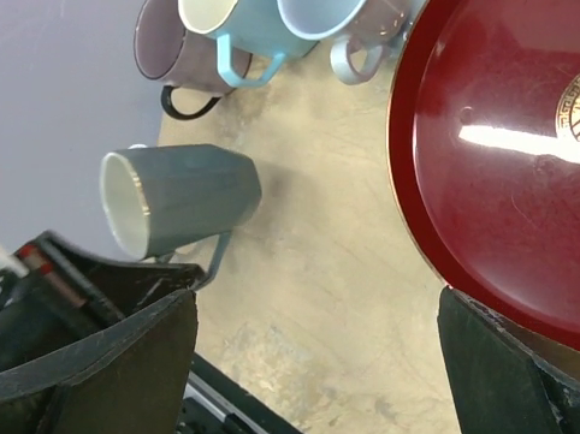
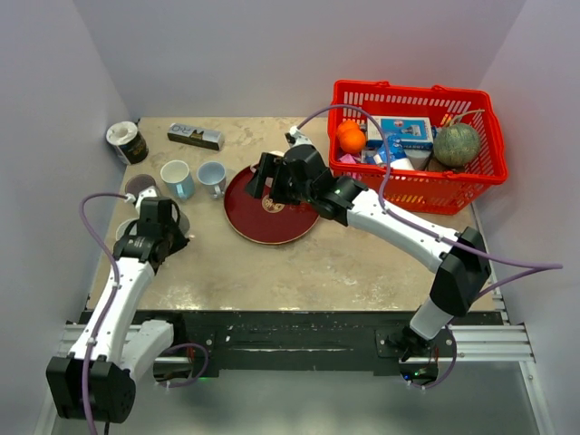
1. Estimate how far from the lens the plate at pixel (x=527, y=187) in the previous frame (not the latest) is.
31.4cm
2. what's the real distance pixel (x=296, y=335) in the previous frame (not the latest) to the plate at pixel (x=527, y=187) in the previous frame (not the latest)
25.0cm
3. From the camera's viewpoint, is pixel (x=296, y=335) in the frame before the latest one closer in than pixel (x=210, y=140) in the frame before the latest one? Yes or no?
yes
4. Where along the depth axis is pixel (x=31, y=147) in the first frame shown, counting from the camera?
55.8cm
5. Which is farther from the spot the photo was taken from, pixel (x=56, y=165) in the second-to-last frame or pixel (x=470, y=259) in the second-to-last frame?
pixel (x=56, y=165) in the second-to-last frame
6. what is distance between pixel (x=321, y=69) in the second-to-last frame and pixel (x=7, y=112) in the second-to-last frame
34.7cm
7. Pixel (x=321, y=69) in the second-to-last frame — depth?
44.4cm
